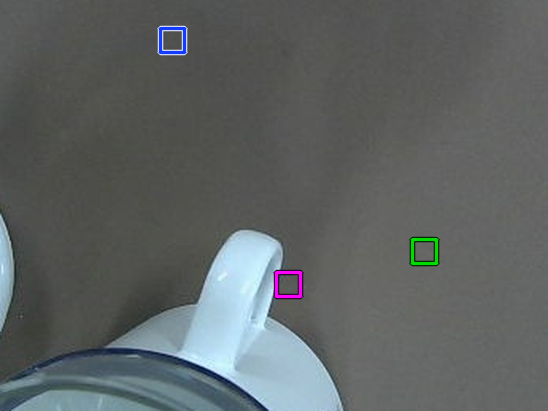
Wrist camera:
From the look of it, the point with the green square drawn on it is 10 inches from the camera.
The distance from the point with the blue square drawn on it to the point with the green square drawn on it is 5 inches.
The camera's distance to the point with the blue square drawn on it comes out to 11 inches.
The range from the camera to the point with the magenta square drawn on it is 11 inches.
